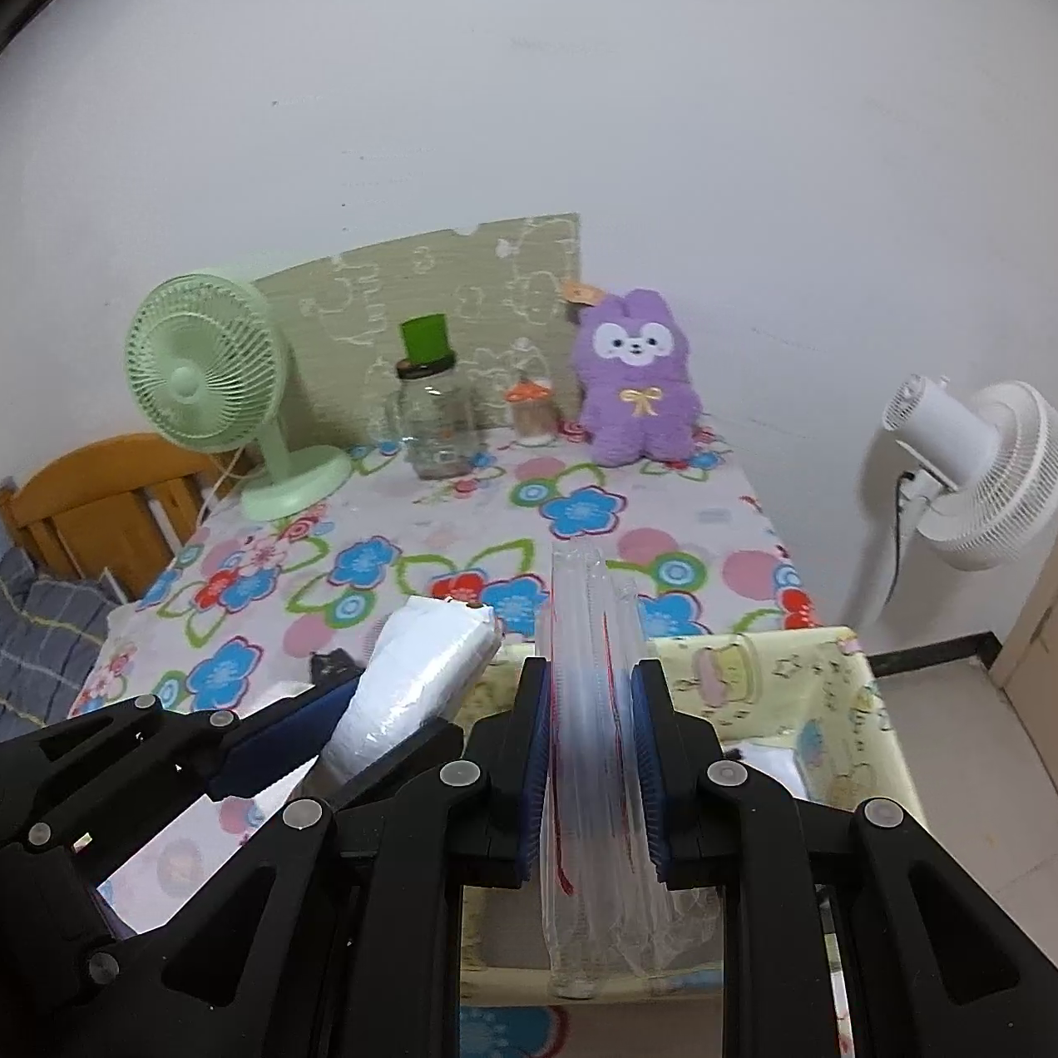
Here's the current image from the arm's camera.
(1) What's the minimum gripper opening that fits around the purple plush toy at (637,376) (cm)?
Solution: I'd say 13.0 cm.
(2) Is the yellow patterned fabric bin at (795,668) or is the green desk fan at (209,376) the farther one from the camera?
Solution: It would be the green desk fan.
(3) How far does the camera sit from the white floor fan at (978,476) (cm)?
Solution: 53.1 cm or so.
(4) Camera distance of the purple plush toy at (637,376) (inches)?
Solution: It's roughly 21.4 in from the lens.
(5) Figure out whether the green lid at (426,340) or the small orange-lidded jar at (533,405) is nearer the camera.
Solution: the green lid
